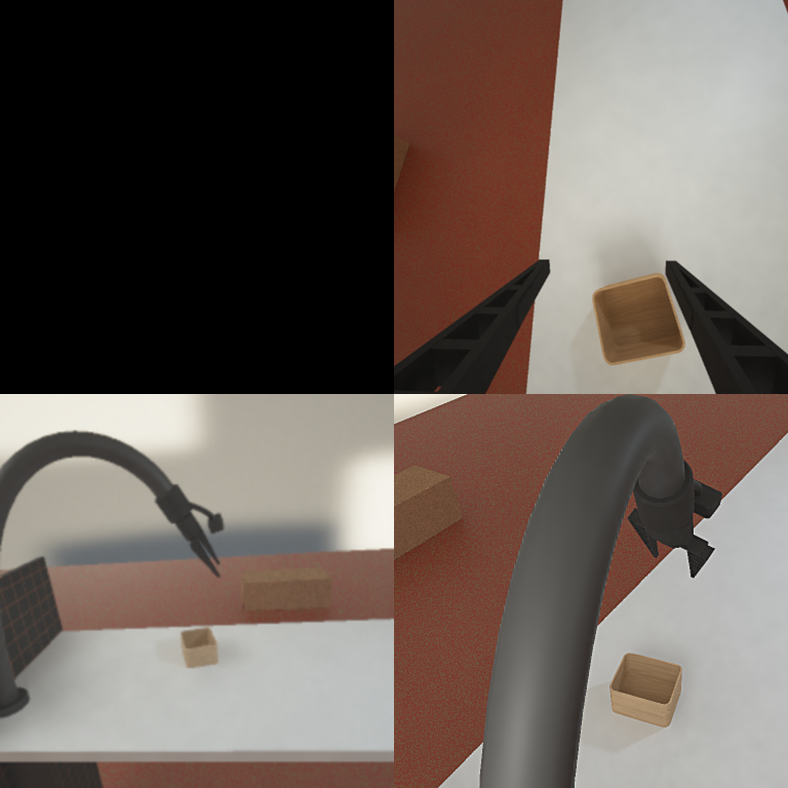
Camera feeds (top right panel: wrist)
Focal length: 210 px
### Camera distance of the bin at (637, 320)?
A. 31.9 centimeters
B. 8.1 centimeters
C. 16.1 centimeters
A.

### Work out which of the spot at pixel (744, 154) and the spot at pixel (498, 192) is closer to the camera.
A. the spot at pixel (498, 192)
B. the spot at pixel (744, 154)
B.

### Tell me the distance from the camera to the spot at pixel (784, 209).
A. 6.3 centimeters
B. 29.9 centimeters
C. 17.8 centimeters
D. 10.6 centimeters
B.

### The spot at pixel (718, 242) or the spot at pixel (530, 24): which one is farther away from the camera?
A. the spot at pixel (530, 24)
B. the spot at pixel (718, 242)
A.

### Checking: how far is the spot at pixel (744, 154) from the bin at (637, 320)?
A. 5.7 centimeters
B. 33.1 centimeters
C. 18.5 centimeters
D. 10.3 centimeters
B.

